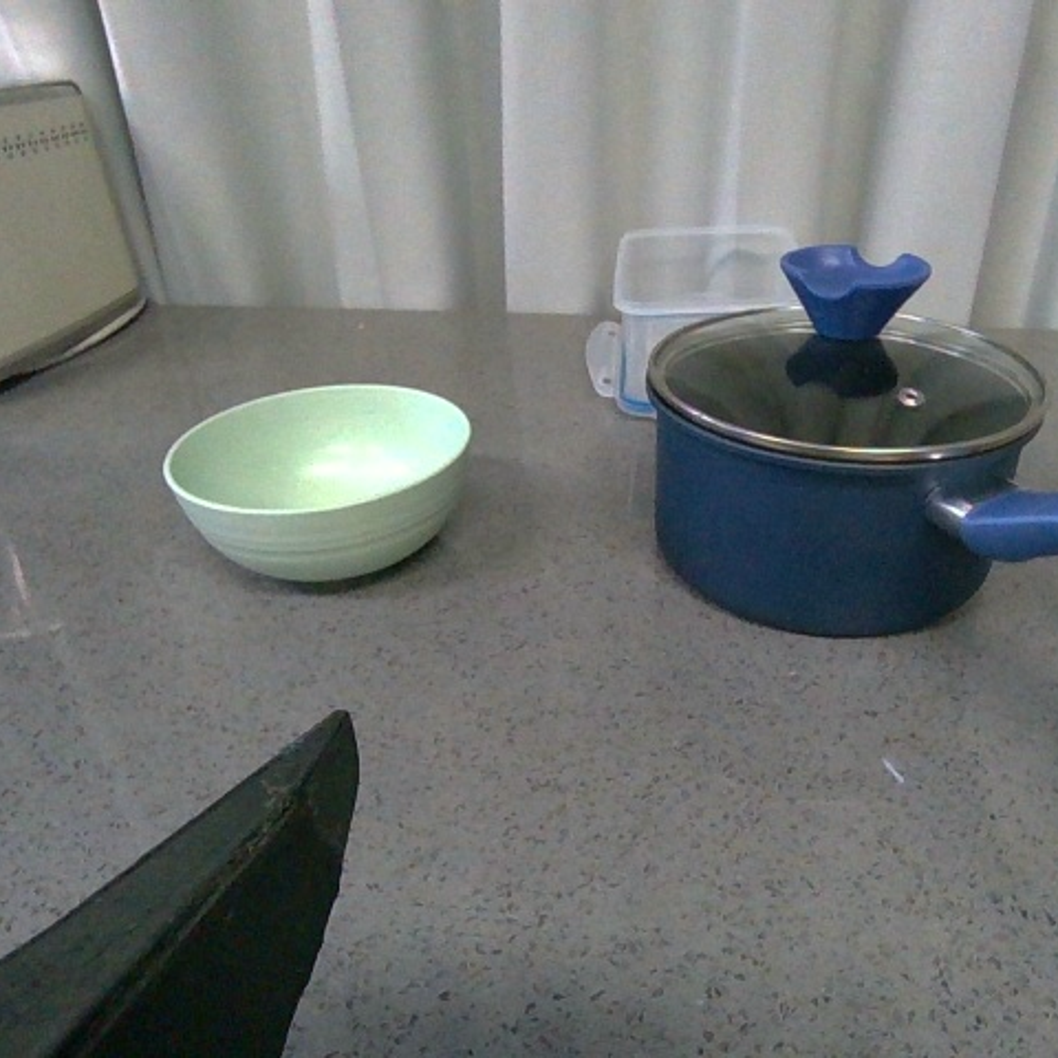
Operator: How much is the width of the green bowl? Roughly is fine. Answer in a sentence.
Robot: From the image, the width of the green bowl is estimated at 121 millimeters.
